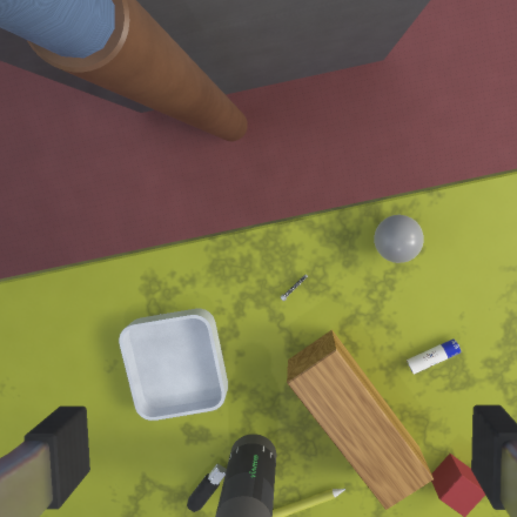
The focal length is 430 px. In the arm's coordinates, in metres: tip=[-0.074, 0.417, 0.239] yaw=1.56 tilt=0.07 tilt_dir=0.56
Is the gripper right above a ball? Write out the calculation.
Ball: pixel (398, 239)
Where the gripper would land: (291, 249)
Error right in the picture: about 0.091 m
Error up in the picture: about 0.015 m
Picture right, in the arm's axes = (cos(yaw), sin(yaw)) = (cos(1.56), sin(1.56)) = (0.011, 1.000)
Picture up, in the arm's axes = (-sin(yaw), cos(yaw)) = (-1.000, 0.011)
Move = error right * picture right + error up * picture up = 0.091 * (0.011, 1.000) + 0.015 * (-1.000, 0.011) = (-0.014, 0.091) m
Goal = tip + move = (-0.074, 0.417) + (-0.014, 0.091) = (-0.088, 0.508) m
Length of the move = sqrt((-0.014)^2 + 0.091^2) = 0.092 m
Lined up (within 0.02 m)? 0.092 >= 0.02, so no
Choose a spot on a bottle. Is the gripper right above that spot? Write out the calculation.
Bottle: pixel (249, 478)
Where the gripper would land: (291, 249)
Error right in the picture: about -0.038 m
Error up in the picture: about -0.187 m
Picture right, in the arm's axes = (cos(yaw), sin(yaw)) = (cos(1.56), sin(1.56)) = (0.011, 1.000)
Picture up, in the arm's axes = (-sin(yaw), cos(yaw)) = (-1.000, 0.011)
Move = error right * picture right + error up * picture up = -0.038 * (0.011, 1.000) + (-0.187) * (-1.000, 0.011) = (0.187, -0.040) m
Goal = tip + move = (-0.074, 0.417) + (0.187, -0.040) = (0.113, 0.377) m
Length of the move = sqrt(0.187^2 + (-0.040)^2) = 0.191 m
Lined up (within 0.02 m)? 0.191 >= 0.02, so no
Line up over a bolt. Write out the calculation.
Bolt: pixel (293, 288)
Where the gripper would land: (291, 249)
Error right in the picture: about 0.001 m
Error up in the picture: about -0.037 m
Picture right, in the arm's axes = (cos(yaw), sin(yaw)) = (cos(1.56), sin(1.56)) = (0.011, 1.000)
Picture up, in the arm's axes = (-sin(yaw), cos(yaw)) = (-1.000, 0.011)
Move = error right * picture right + error up * picture up = 0.001 * (0.011, 1.000) + (-0.037) * (-1.000, 0.011) = (0.037, 0.001) m
Goal = tip + move = (-0.074, 0.417) + (0.037, 0.001) = (-0.037, 0.418) m
Length of the move = sqrt(0.037^2 + 0.001^2) = 0.037 m
Already lined up (within 0.02 m)? 0.037 >= 0.02, so no
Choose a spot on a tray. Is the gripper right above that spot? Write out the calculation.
Tray: pixel (174, 364)
Where the gripper would land: (291, 249)
Error right in the picture: about -0.114 m
Error up in the picture: about -0.111 m
Picture right, in the arm's axes = (cos(yaw), sin(yaw)) = (cos(1.56), sin(1.56)) = (0.011, 1.000)
Picture up, in the arm's axes = (-sin(yaw), cos(yaw)) = (-1.000, 0.011)
Move = error right * picture right + error up * picture up = -0.114 * (0.011, 1.000) + (-0.111) * (-1.000, 0.011) = (0.110, -0.115) m
Goal = tip + move = (-0.074, 0.417) + (0.110, -0.115) = (0.036, 0.302) m
Length of the move = sqrt(0.110^2 + (-0.115)^2) = 0.159 m
Lined up (within 0.02 m)? 0.159 >= 0.02, so no
